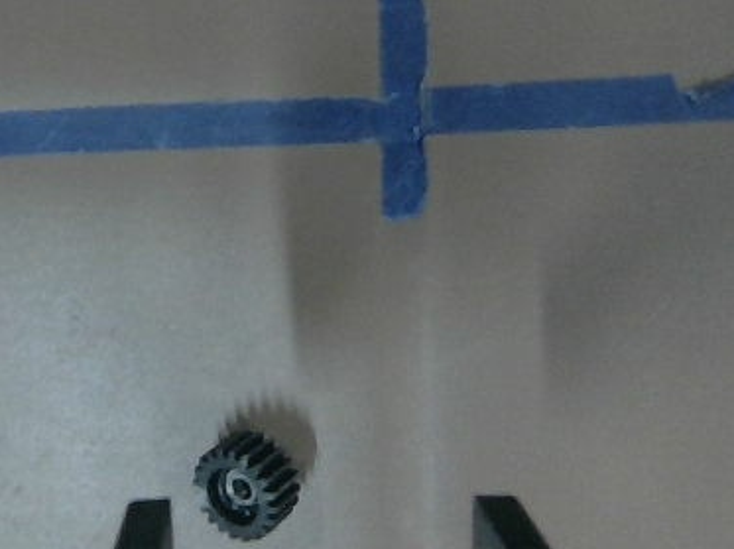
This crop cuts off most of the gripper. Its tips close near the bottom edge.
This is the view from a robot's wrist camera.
> how far to the small black bearing gear from the fingertips
(A) 2.3 centimeters
(B) 4.4 centimeters
B
